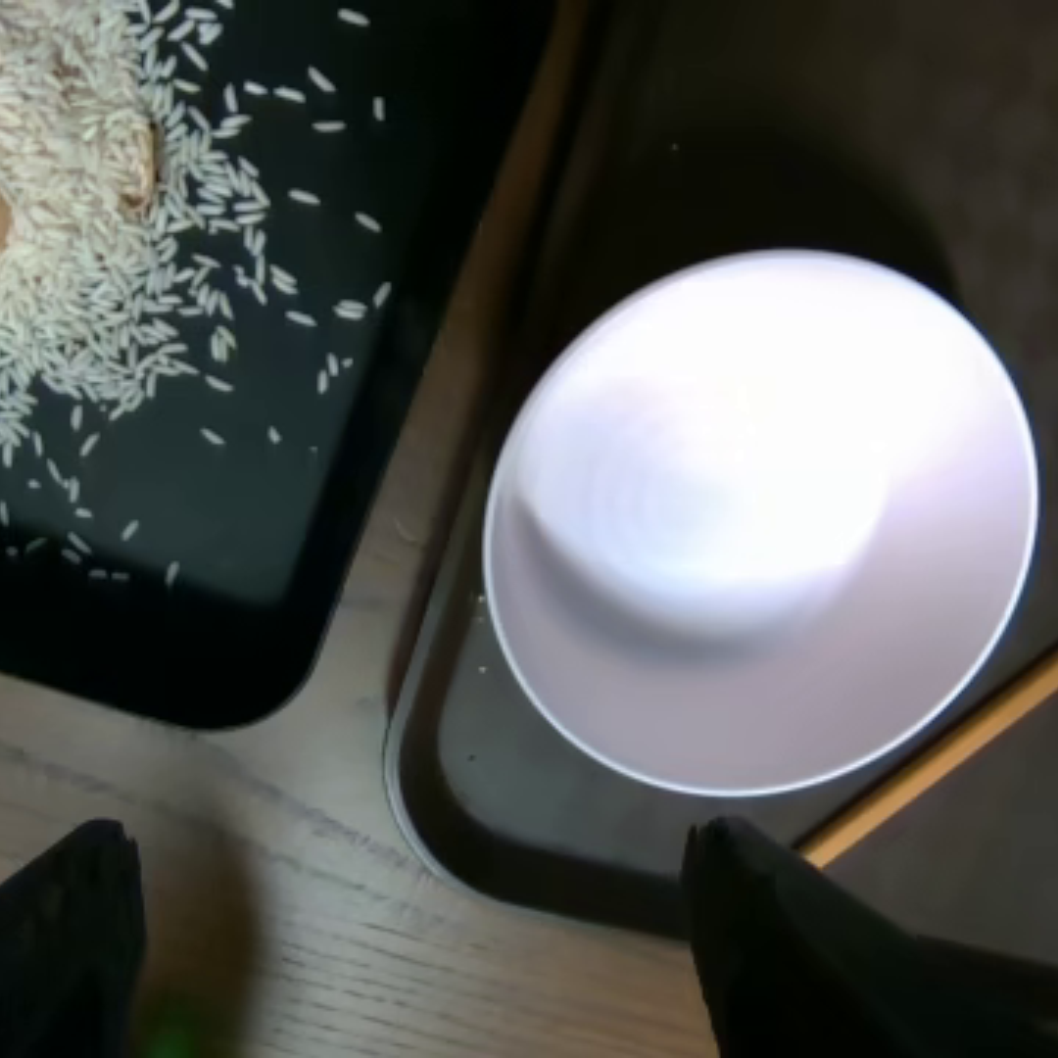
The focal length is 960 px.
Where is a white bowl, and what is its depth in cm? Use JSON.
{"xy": [762, 515], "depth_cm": 24.2}
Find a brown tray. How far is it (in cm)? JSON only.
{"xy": [997, 148], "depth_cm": 22.8}
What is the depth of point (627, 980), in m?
0.291
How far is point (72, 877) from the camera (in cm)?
8.2
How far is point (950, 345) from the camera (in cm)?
19.8
